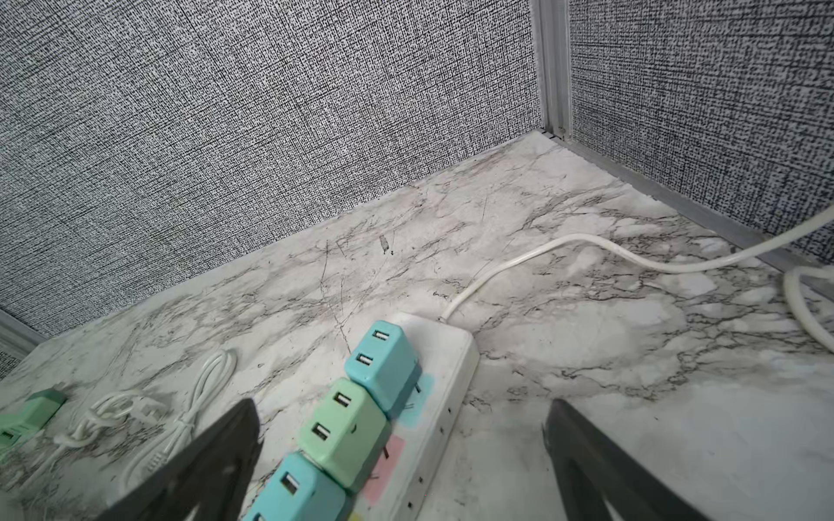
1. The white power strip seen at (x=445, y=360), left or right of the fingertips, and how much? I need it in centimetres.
Right 2.8 centimetres.
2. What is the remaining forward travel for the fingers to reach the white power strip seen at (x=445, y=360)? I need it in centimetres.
9.9 centimetres.
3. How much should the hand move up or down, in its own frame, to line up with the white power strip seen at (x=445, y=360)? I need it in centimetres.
Down 7.6 centimetres.
